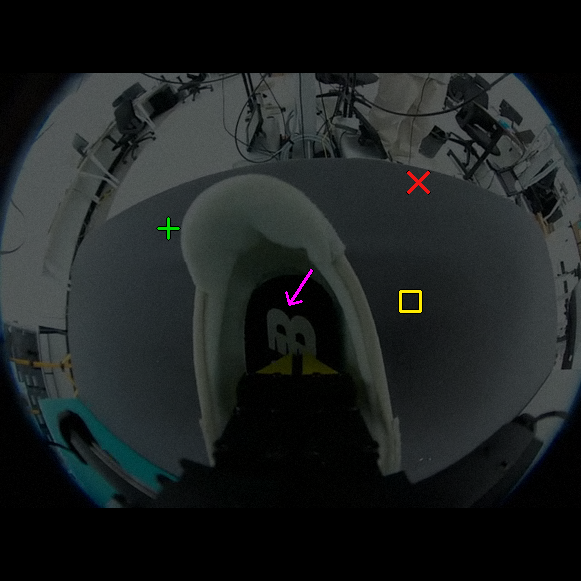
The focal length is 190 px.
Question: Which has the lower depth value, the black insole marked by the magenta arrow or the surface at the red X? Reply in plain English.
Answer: Of the black insole marked by the magenta arrow and the surface at the red X, the one in front from the camera's view is the black insole marked by the magenta arrow.

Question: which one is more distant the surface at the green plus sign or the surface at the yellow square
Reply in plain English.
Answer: Of the surface at the green plus sign and the surface at the yellow square, the one with the larger depth is the surface at the green plus sign.

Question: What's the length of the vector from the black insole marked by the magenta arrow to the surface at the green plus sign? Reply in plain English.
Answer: The 3D distance between the black insole marked by the magenta arrow and the surface at the green plus sign comes to 17.9 centimetres.

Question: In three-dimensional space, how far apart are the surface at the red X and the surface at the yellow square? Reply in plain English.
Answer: The estimated distance from the surface at the yellow square to the surface at the red X is 14.8 centimetres.

